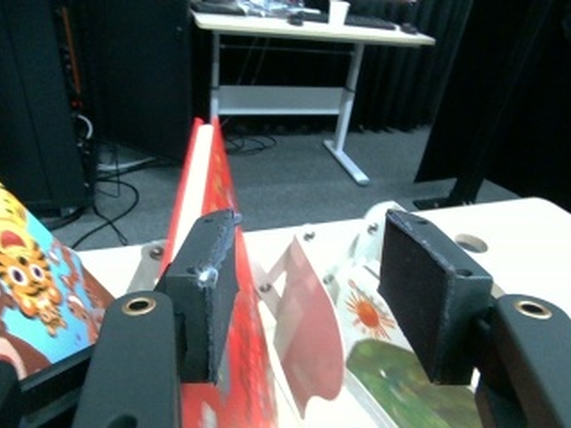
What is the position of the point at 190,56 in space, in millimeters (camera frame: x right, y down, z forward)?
(-376, -620, 1509)

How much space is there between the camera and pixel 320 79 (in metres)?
2.32

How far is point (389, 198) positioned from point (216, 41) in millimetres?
1120

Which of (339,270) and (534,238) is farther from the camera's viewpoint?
(534,238)

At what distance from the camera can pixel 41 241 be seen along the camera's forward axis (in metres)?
0.19

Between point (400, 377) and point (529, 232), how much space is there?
454 millimetres

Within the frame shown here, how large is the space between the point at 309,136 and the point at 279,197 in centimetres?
81.4

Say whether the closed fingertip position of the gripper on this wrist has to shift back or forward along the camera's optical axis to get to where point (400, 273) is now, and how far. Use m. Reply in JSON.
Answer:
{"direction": "back", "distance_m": 0.022}

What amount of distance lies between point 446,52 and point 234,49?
144.1 cm

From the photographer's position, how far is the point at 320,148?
241.9 cm

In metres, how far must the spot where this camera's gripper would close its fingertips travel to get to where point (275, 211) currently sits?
1.68

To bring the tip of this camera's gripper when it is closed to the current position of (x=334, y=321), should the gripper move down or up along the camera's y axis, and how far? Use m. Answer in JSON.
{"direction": "down", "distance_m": 0.057}

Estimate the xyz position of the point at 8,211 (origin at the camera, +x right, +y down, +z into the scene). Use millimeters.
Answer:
(-126, -1, 172)

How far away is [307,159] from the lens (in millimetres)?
2272

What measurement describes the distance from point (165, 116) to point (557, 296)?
5.166ft

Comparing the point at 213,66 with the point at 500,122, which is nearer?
the point at 500,122

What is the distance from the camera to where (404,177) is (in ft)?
7.28

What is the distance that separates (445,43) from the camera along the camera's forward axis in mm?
2513

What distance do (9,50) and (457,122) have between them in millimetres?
1626

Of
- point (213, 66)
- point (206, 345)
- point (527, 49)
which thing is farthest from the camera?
point (213, 66)

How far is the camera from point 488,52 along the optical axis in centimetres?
147.9

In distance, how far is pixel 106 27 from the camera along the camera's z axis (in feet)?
5.38

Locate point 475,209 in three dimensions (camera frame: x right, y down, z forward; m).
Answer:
(0.315, -0.007, 0.649)

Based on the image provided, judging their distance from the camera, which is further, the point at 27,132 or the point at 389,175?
the point at 389,175

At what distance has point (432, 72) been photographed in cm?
263.2

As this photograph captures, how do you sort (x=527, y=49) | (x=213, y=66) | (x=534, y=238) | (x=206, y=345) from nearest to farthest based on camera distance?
1. (x=206, y=345)
2. (x=534, y=238)
3. (x=527, y=49)
4. (x=213, y=66)

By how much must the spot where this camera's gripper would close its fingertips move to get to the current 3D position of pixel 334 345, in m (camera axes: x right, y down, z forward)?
(0.023, 0.072, 0.122)
